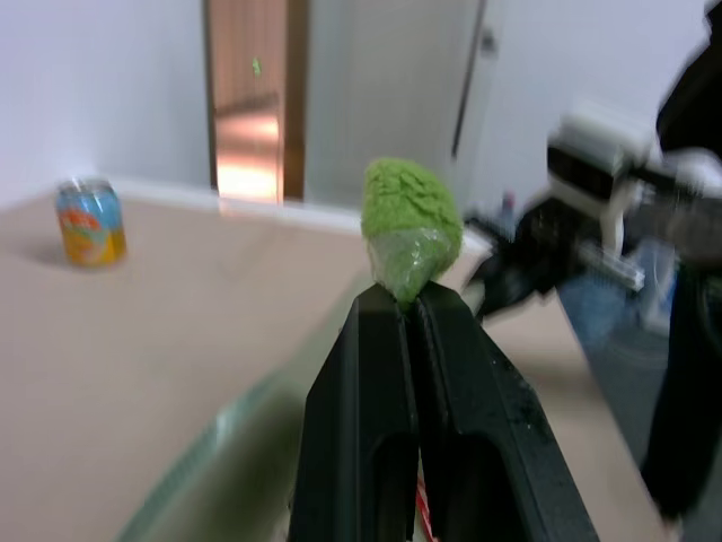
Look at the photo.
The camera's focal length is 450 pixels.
- How much further from the lens than the spot at (600, 128) is the spot at (111, 274)? Use metres.
- about 0.258 m
- How far is the spot at (570, 355) to the spot at (443, 232)? Use metres.
- about 0.436 m
- What is the distance between the camera and the spot at (570, 355)? Use metres.
- about 0.466 m
- Please report the distance between the lens and the spot at (443, 232). Use metres.
- about 0.092 m
